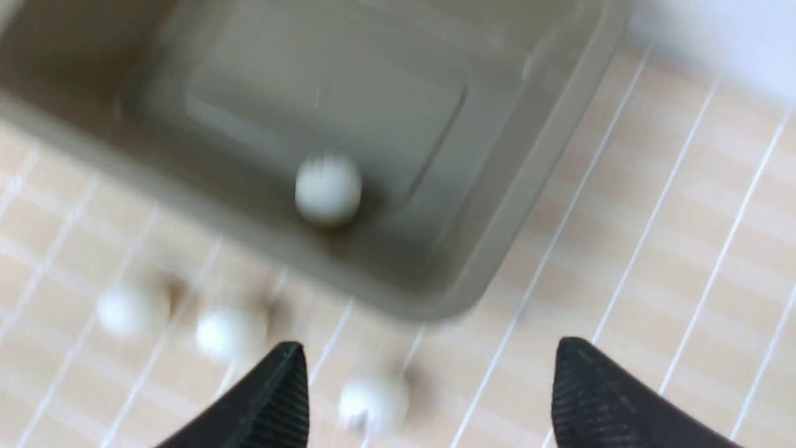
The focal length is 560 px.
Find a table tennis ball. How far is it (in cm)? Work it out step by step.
Position in the image: (327, 178)
Opposite edges: (295, 191), (360, 191)
Size in pixels = 360 − 295 = 65 px
Actual size ≈ 3.8 cm
Distance = focal length × actual size ÷ size in pixels = 560 × 3.8 ÷ 65 = 32.7 cm
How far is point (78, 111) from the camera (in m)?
0.312
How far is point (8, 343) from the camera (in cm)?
35.7
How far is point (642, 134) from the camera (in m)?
0.355
